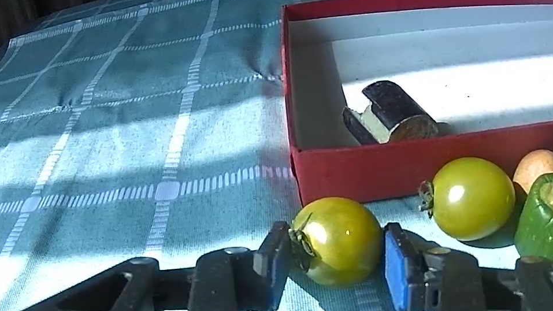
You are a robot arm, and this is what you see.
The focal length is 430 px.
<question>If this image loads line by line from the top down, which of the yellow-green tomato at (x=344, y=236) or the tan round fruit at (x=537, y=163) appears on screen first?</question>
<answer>the tan round fruit</answer>
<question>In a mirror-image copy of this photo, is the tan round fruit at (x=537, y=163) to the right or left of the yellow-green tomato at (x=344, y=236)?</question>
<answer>left</answer>
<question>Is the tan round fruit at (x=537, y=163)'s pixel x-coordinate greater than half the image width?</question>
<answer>yes</answer>
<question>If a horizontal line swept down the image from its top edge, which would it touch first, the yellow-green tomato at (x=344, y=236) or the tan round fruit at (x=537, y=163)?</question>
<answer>the tan round fruit</answer>
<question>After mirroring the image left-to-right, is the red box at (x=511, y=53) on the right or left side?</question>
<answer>left</answer>
